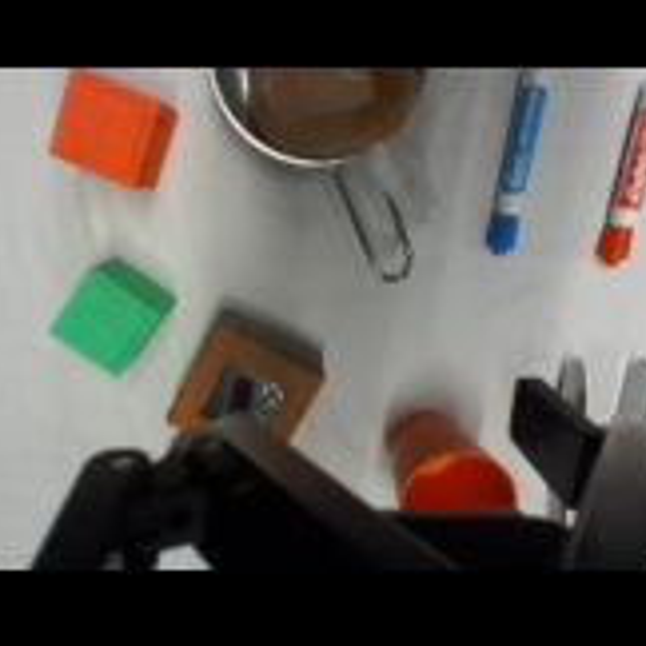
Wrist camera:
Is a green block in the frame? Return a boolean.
True

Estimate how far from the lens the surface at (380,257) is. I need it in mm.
370 mm.

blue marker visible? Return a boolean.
True

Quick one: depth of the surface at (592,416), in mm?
417 mm.

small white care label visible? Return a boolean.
False

